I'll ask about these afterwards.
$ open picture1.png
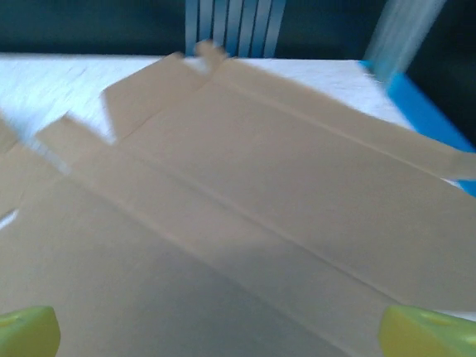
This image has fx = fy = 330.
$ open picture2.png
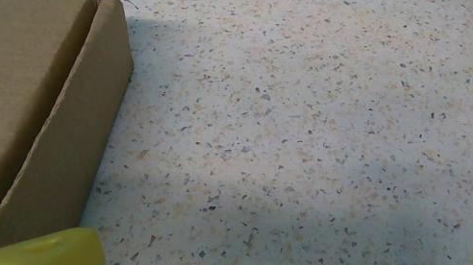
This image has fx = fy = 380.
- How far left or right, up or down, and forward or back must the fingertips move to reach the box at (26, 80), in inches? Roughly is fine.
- left by 4 inches, then up by 1 inch, then forward by 2 inches
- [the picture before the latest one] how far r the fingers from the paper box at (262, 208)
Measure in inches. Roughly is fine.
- approx. 7 inches
